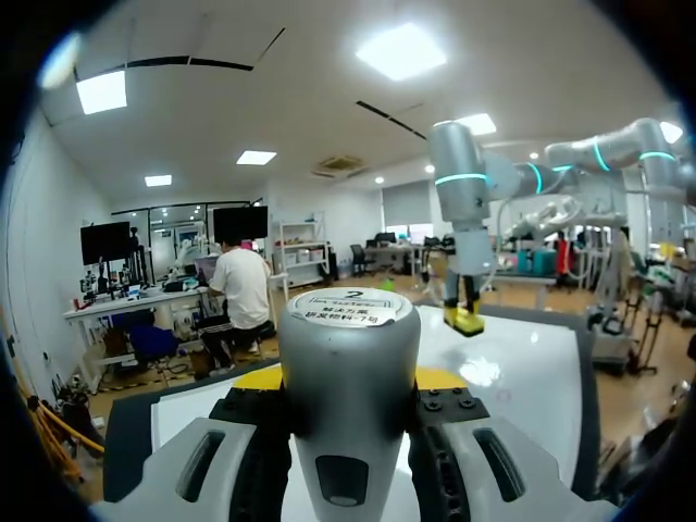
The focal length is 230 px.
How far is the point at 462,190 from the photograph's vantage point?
13.54 inches

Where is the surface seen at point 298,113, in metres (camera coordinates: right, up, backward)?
(-0.680, 1.918, -2.310)

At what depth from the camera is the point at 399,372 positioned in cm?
6.9

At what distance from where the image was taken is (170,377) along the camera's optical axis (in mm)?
1408

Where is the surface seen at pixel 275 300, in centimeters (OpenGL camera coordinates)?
(-148.2, -59.8, -418.4)

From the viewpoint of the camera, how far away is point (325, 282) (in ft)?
17.695

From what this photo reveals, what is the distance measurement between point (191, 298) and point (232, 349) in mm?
891

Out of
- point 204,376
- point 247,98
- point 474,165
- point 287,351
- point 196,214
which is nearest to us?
point 287,351

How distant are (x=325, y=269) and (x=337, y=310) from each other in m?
5.351

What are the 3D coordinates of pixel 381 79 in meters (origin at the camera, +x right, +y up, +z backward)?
(0.277, 1.913, -1.732)

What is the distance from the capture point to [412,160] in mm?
4205

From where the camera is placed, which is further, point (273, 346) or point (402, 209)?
point (402, 209)

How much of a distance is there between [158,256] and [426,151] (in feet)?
20.794

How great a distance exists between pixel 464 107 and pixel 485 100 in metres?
0.311

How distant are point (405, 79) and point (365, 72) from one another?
41.7 centimetres

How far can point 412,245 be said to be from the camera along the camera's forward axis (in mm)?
5513

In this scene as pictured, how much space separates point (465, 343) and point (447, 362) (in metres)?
0.110

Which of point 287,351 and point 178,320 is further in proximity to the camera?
point 178,320

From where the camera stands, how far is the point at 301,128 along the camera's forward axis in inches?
107.79

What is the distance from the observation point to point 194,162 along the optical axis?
2.984 meters

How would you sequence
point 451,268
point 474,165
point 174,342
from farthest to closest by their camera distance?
point 174,342
point 451,268
point 474,165

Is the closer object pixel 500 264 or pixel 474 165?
pixel 474 165

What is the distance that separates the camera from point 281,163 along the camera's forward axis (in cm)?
398.1
